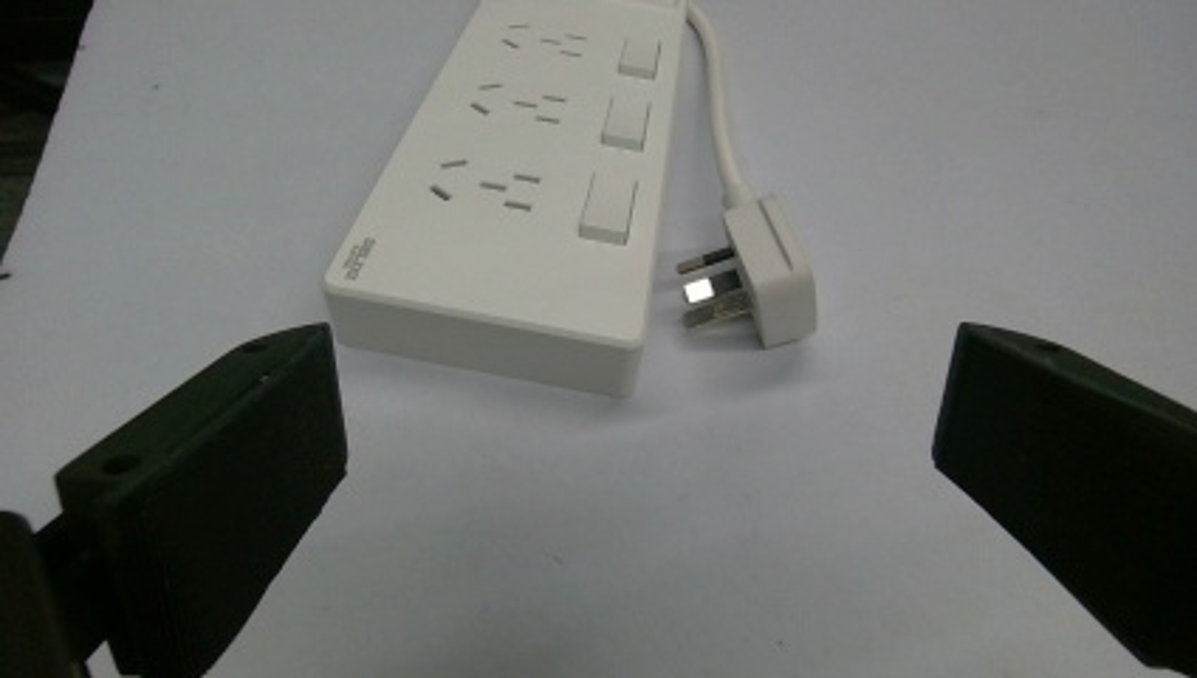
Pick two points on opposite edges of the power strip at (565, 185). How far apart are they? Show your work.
Actual span: about 8.4 cm
Opposite edges: (390, 162), (661, 199)
Apparent span = sqrt((661 - 390)^2 + (199 - 162)^2) = 274 px
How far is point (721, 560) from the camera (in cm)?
15.1
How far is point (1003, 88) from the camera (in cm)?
29.9
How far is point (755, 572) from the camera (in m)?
0.150
